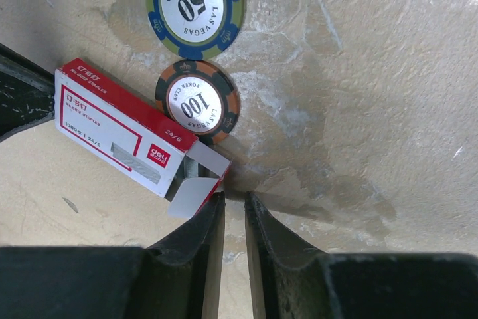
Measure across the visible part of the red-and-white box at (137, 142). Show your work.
Physical span ~ 8.7 cm
Edge pixels: (55, 81), (209, 195)
Apparent span = sqrt((209 - 55)**2 + (195 - 81)**2) = 192 px
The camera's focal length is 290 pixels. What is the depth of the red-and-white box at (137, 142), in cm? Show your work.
Depth = focal length * physical span / apparent span = 290 * 8.7 / 192 = 13.1 cm
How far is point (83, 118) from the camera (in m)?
0.135
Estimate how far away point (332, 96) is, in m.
0.114
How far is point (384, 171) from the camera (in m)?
0.122
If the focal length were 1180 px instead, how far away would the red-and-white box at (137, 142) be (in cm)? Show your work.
Depth = focal length * physical span / apparent span = 1180 * 8.7 / 192 = 53.5 cm
